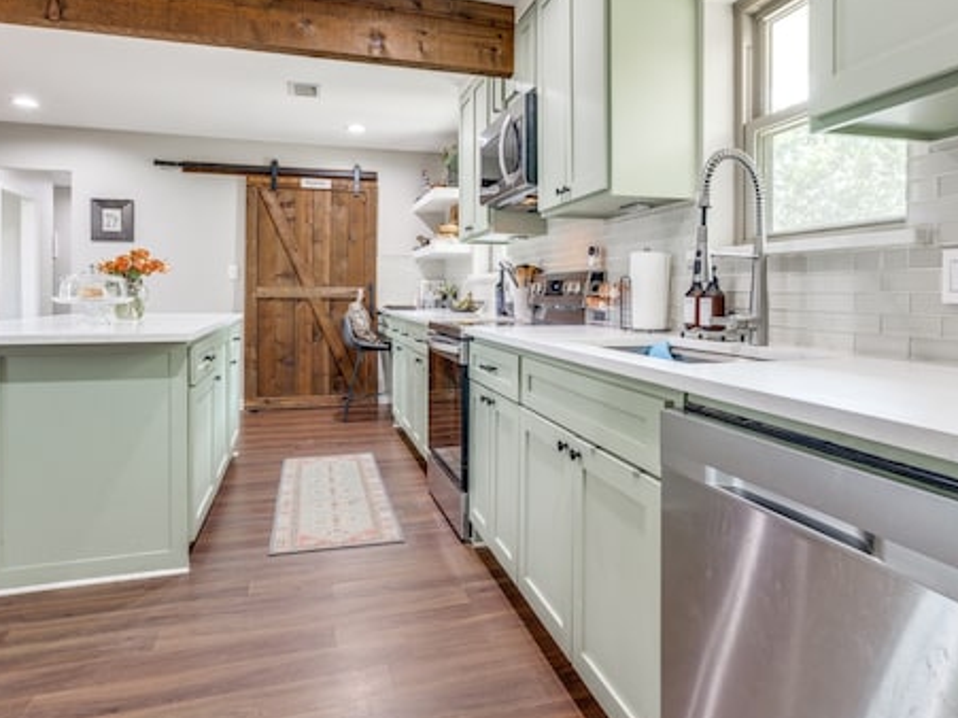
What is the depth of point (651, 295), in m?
2.477
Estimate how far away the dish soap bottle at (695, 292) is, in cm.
202.7
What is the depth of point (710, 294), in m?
1.990
